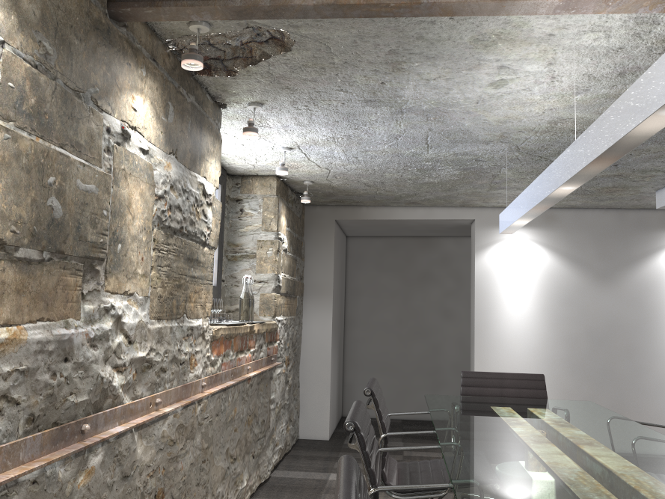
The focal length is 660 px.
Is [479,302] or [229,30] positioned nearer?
[229,30]

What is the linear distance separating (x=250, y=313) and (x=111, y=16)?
240 cm

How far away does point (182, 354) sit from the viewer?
2.73 m

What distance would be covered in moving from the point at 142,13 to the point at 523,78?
5.11ft

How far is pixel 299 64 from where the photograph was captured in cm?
268

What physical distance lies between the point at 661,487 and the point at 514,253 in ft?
14.1

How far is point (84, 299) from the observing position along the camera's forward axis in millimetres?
1902

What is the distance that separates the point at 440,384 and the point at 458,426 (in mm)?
4691

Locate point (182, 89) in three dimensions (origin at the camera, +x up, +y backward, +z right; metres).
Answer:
(0.65, -2.69, -0.61)

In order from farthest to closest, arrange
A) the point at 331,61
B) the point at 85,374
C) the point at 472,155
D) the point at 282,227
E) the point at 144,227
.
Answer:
the point at 282,227 > the point at 472,155 > the point at 331,61 > the point at 144,227 > the point at 85,374

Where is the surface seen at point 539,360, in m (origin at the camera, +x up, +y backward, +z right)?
(-0.99, -5.91, 1.84)

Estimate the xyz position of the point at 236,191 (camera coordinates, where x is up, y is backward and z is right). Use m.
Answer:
(0.43, -4.92, -0.72)

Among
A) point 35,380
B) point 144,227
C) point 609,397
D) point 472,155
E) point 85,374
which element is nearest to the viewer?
point 35,380

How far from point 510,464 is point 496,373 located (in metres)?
1.85

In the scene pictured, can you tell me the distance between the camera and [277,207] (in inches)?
192

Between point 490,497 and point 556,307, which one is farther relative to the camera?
point 556,307

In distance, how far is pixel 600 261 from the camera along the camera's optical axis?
234 inches

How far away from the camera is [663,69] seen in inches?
56.5

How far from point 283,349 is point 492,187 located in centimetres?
204

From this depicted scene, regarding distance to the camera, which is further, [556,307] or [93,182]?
[556,307]

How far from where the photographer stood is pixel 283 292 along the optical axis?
5.09 metres

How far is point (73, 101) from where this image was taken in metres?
1.80

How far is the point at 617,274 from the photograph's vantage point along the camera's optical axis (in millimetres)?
5912
